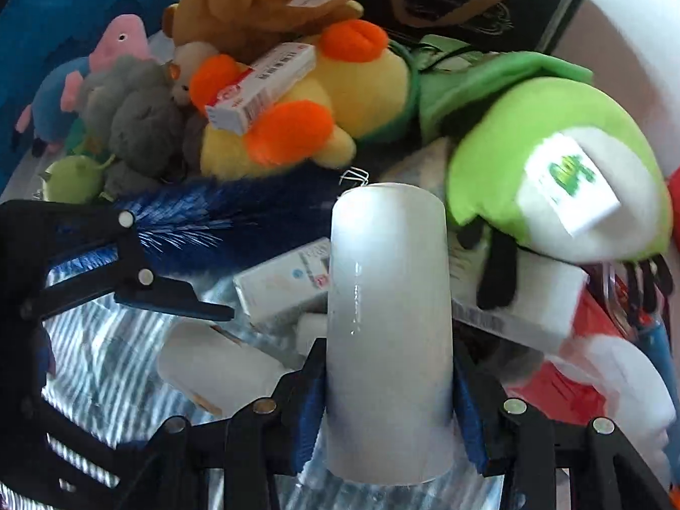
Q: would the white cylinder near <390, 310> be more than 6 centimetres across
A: No.
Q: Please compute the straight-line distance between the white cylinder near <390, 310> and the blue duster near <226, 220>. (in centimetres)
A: 13.1
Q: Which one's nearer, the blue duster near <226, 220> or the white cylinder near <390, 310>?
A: white cylinder
